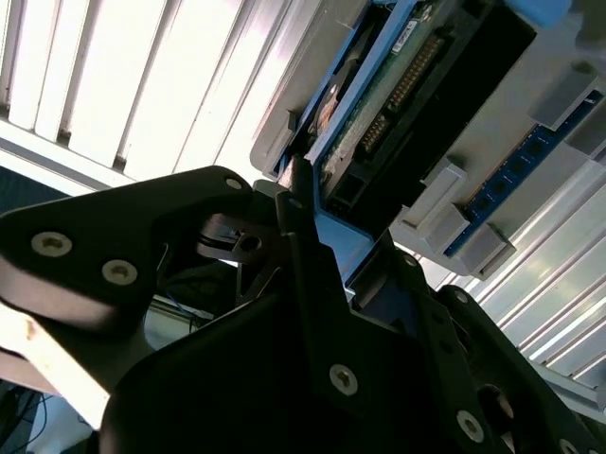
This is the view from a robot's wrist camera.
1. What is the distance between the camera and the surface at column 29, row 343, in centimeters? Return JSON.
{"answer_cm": 6.9}
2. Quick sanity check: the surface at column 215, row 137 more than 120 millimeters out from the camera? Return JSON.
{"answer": true}
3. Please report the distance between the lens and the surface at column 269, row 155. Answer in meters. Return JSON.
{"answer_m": 0.256}
